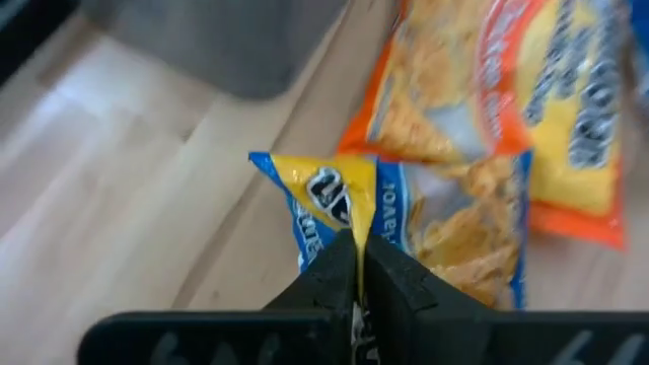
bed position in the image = Not in this picture.
